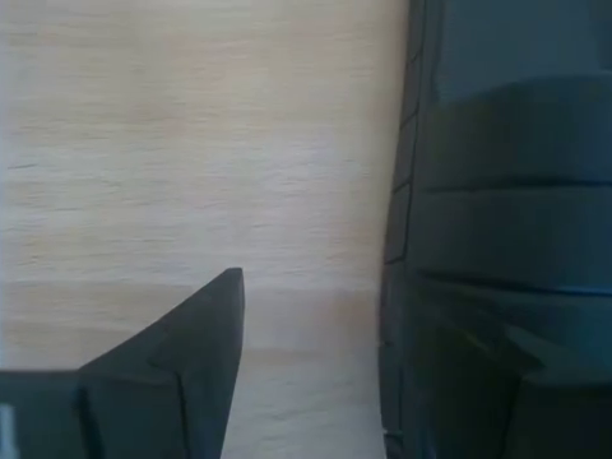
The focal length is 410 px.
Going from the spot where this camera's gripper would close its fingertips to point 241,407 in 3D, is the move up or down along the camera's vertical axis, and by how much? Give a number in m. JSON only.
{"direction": "down", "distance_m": 0.031}

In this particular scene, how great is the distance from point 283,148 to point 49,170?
7.2 cm

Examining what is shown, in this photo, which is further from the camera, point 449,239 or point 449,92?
point 449,92

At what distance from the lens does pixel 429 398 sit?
8.6 centimetres

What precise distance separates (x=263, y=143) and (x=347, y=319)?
0.205 ft

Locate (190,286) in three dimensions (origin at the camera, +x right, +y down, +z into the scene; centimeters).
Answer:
(-3.3, 1.6, 11.7)

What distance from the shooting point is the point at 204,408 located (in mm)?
80

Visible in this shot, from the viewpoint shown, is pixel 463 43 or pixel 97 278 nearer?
pixel 97 278

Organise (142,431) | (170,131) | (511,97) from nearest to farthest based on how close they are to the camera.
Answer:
(142,431) < (511,97) < (170,131)

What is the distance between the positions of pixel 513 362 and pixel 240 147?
0.098 meters

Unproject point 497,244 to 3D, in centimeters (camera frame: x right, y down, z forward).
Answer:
(4.4, 0.3, 9.8)

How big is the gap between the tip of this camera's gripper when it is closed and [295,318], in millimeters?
18

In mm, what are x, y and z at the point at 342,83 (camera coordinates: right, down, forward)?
(13, -52, 149)

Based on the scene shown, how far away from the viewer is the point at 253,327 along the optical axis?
11.9 cm

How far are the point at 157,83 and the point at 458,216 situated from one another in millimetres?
99

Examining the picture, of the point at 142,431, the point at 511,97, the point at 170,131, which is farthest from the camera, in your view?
the point at 170,131

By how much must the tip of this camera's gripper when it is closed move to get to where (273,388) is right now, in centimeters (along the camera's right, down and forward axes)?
(-1.0, 2.7, 0.6)

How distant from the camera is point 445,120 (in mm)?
116

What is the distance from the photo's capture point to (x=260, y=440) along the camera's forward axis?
4.45 inches

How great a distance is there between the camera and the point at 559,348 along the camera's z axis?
69mm

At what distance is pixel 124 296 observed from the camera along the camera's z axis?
110 millimetres

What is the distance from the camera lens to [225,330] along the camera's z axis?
0.310 feet

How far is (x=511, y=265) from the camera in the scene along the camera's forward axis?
9.5cm

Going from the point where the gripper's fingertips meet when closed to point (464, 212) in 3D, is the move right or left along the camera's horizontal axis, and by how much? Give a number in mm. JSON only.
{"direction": "right", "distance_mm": 38}

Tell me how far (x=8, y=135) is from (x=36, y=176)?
1.5 cm

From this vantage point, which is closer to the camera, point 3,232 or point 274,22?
point 3,232

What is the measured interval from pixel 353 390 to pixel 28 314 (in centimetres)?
9.3
